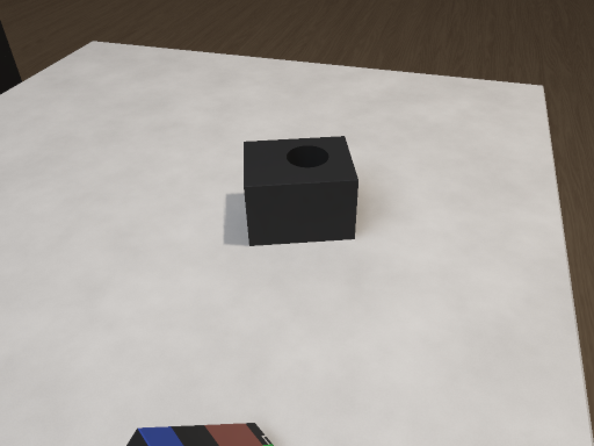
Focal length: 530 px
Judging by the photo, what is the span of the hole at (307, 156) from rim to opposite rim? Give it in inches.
1.4 inches.
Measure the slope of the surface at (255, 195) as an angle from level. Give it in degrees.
90 degrees.
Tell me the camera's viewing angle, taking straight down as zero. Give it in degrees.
52 degrees.
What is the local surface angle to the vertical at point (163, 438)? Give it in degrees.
46 degrees.
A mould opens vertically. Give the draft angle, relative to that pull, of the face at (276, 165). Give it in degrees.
90 degrees.
